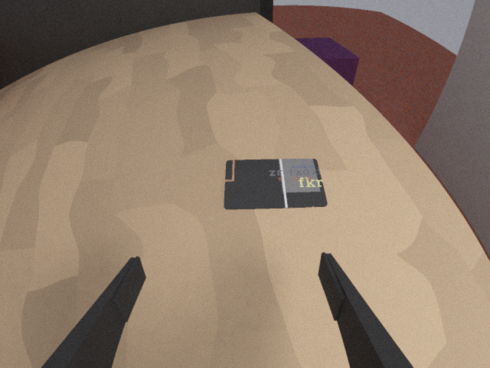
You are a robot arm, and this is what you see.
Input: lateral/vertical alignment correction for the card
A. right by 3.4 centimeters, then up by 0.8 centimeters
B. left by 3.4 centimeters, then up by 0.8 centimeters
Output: A
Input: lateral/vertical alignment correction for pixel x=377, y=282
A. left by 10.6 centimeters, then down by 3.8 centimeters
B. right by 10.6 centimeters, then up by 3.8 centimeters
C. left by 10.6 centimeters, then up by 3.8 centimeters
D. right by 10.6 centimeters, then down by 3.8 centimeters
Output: D
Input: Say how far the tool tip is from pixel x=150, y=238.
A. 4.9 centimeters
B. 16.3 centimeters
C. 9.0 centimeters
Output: C
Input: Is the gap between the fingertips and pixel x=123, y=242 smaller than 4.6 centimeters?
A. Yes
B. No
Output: B
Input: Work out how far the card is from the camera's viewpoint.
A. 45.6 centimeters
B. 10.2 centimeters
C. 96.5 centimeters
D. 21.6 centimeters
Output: D
